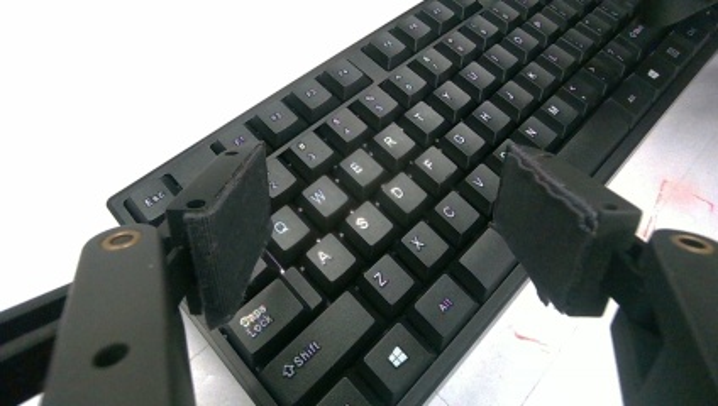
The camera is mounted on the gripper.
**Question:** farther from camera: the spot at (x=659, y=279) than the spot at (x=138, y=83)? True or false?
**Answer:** false

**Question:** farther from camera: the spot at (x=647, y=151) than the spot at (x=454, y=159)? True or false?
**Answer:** true

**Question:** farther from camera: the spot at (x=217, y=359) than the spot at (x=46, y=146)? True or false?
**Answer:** false

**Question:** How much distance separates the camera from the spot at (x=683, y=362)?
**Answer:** approximately 5.2 cm

